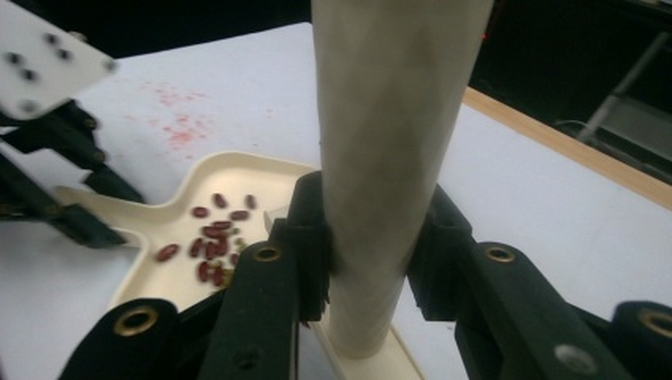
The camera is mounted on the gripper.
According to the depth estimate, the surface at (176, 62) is 43.7 cm from the camera.
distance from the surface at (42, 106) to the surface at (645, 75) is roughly 171.5 cm
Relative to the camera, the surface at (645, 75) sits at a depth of 124.9 cm.
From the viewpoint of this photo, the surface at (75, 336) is 19.2 cm away.
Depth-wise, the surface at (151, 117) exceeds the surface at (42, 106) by 19.8 cm.
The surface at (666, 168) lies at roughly 149.3 cm from the camera.
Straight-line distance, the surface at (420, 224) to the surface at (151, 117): 34.5 cm.
